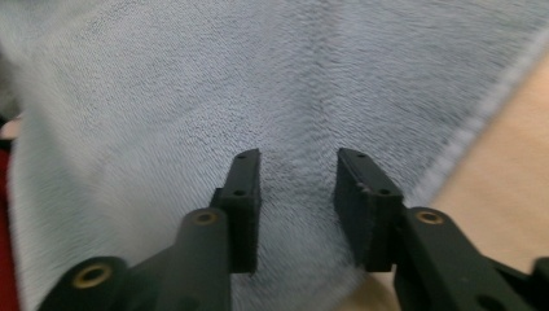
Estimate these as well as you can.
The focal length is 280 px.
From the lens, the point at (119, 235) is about 12.7 centimeters away.
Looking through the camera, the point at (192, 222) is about 6.8 centimeters away.
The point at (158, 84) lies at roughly 17.3 centimeters from the camera.
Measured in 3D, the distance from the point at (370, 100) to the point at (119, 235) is 13.2 centimeters.
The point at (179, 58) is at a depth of 18.0 centimeters.
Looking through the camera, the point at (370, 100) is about 13.4 centimeters away.
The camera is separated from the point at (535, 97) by 13.2 centimeters.
